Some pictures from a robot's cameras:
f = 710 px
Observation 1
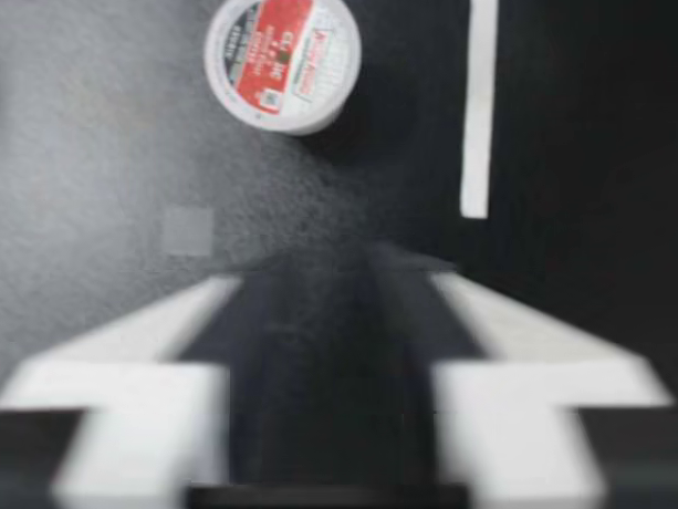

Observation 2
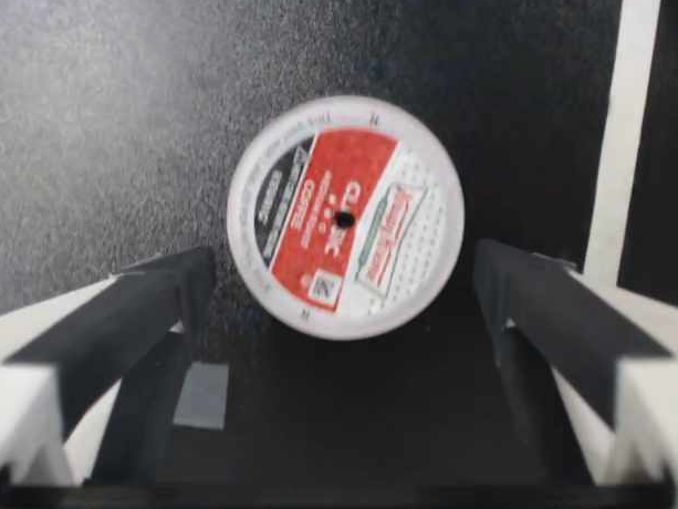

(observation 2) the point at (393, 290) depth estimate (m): 0.151
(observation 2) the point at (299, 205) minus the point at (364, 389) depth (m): -0.042
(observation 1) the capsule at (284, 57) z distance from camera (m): 0.228
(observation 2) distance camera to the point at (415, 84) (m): 0.182
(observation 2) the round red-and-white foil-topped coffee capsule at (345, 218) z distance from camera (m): 0.152
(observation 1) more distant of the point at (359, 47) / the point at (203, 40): point at (203, 40)
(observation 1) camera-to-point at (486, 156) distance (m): 0.256
